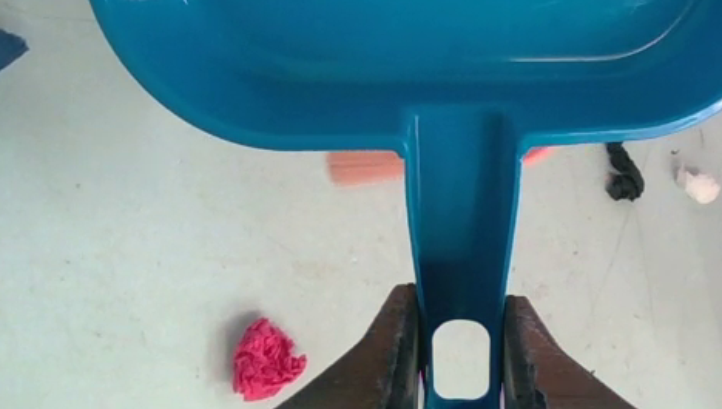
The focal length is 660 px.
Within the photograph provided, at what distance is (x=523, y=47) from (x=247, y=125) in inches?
2.07

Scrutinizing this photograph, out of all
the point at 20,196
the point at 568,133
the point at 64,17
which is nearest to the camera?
the point at 568,133

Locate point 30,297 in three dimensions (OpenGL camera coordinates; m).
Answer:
(-0.146, -0.042, -0.326)

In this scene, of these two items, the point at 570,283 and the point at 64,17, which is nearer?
the point at 64,17

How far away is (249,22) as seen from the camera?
12.8 centimetres

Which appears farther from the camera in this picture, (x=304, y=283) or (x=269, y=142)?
(x=304, y=283)

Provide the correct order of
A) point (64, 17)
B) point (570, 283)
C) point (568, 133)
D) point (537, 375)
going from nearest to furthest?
point (537, 375) → point (568, 133) → point (64, 17) → point (570, 283)

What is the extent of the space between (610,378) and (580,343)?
3.8cm

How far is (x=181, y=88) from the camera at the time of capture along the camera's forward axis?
0.382 ft

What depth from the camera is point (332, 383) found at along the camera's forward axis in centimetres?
9.3

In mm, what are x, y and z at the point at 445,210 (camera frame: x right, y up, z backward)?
(16, -1, -122)

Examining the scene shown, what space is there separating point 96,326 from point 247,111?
9.79 inches

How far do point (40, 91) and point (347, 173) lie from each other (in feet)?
0.522

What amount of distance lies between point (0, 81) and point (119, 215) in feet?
0.261

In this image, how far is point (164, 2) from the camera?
121 mm

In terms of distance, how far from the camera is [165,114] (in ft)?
1.214

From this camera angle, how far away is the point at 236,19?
127 millimetres

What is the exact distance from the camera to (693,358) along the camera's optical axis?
0.505 metres

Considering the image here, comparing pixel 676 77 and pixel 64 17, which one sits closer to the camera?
pixel 676 77

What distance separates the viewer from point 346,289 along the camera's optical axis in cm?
39.0

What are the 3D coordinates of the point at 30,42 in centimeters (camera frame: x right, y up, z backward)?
(-15.5, 7.7, -35.1)

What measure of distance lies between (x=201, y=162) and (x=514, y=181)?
0.914ft

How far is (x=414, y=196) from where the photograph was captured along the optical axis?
0.121 meters
